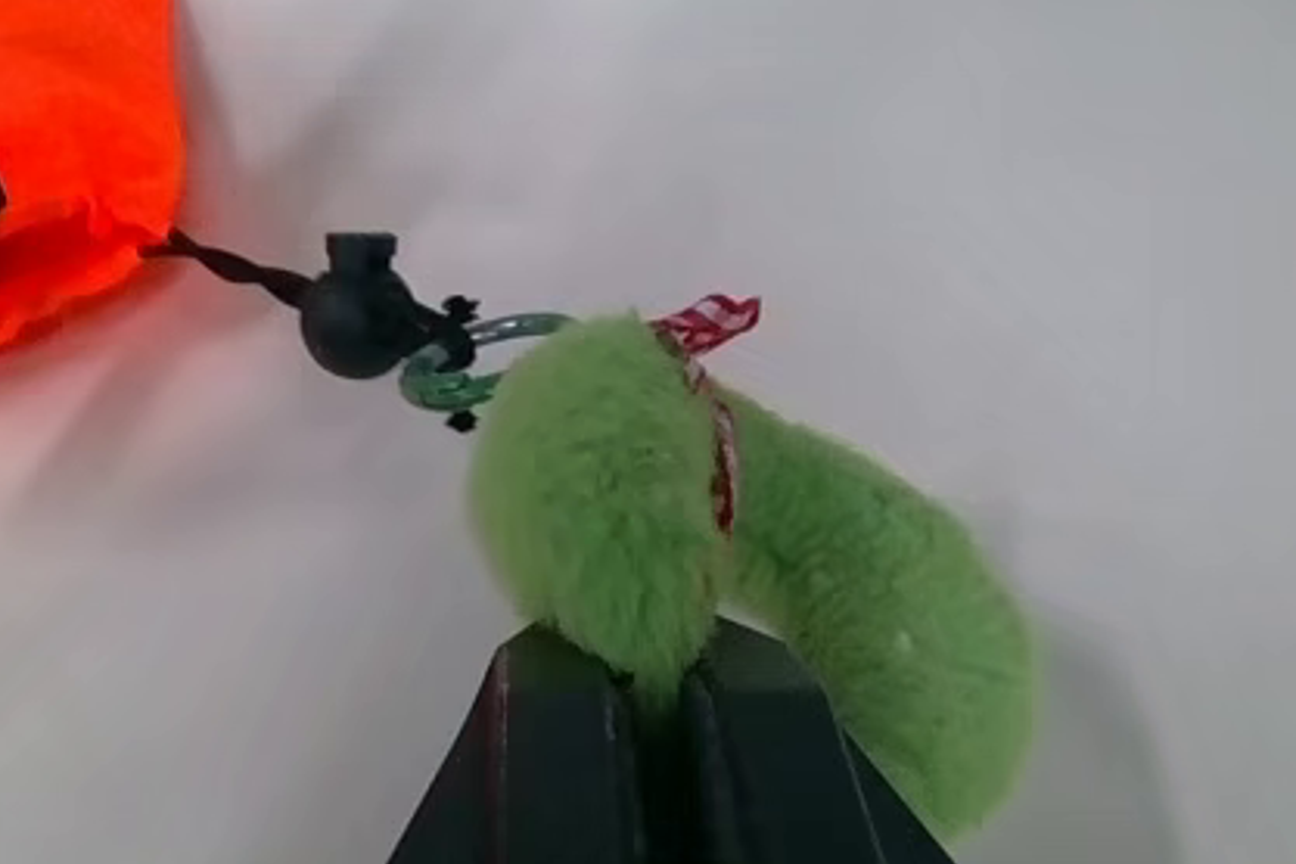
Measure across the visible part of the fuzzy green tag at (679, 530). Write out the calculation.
True span ≈ 5.7 cm
Opposite edges: (483, 414), (1029, 737)
Apparent span = √((1029 − 483)² + (737 − 414)²) = 634 px
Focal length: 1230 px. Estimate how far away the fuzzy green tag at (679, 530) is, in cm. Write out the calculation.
Distance = focal length × true span ÷ apparent span = 1230 × 5.7 ÷ 634 = 11.1 cm
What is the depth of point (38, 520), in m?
0.22
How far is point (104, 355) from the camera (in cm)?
24.1
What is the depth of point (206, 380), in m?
0.23
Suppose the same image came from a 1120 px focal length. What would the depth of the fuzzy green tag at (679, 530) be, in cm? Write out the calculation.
Distance = focal length × true span ÷ apparent span = 1120 × 5.7 ÷ 634 = 10.1 cm
